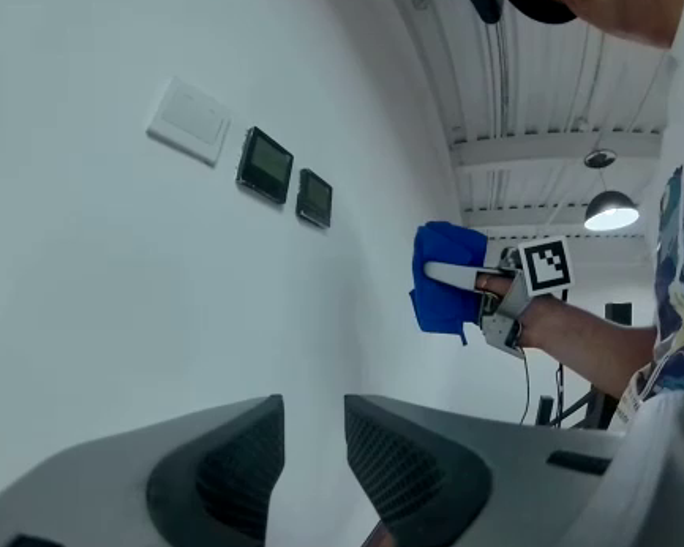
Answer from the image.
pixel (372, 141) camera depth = 62.6 cm
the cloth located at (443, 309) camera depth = 30.8 cm
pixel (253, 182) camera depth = 28.5 cm
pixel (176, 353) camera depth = 20.5 cm
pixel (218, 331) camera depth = 25.0 cm
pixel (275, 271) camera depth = 32.9 cm
